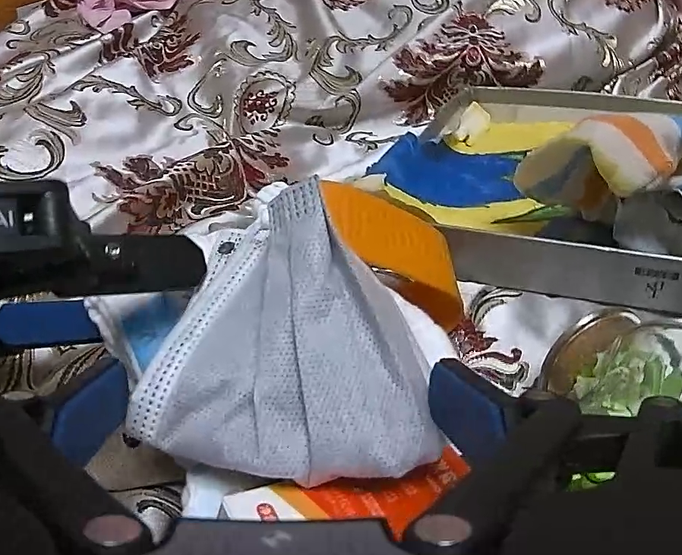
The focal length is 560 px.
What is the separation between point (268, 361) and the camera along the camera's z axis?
0.15m

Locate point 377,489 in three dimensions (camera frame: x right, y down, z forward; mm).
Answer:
(11, 60, 153)

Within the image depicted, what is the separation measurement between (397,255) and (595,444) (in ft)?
0.56

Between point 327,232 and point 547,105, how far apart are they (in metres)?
0.40

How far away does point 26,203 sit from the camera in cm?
11.2

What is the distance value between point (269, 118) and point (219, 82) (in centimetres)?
7.3

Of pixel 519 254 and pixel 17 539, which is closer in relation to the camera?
pixel 17 539

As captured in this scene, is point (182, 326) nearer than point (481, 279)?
Yes

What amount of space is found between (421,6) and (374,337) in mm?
557

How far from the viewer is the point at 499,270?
0.29 m

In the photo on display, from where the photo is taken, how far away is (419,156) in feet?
1.30

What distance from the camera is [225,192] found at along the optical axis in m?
0.37

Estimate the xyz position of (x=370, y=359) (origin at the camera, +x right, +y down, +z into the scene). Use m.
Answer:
(0.008, 0.022, 0.149)

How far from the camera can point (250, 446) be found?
14.6 cm

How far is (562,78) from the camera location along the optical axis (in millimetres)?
531

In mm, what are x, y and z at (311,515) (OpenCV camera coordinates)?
(-7, 64, 142)

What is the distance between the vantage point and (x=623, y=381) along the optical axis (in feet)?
0.58

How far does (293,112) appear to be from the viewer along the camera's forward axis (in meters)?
0.51

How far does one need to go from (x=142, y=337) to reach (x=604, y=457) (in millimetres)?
152

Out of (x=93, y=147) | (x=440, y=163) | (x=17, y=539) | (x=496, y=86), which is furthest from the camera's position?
(x=496, y=86)

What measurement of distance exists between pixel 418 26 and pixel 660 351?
50.1 centimetres

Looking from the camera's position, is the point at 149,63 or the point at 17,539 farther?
the point at 149,63

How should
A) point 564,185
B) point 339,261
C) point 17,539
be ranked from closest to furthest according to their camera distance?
point 17,539 → point 339,261 → point 564,185
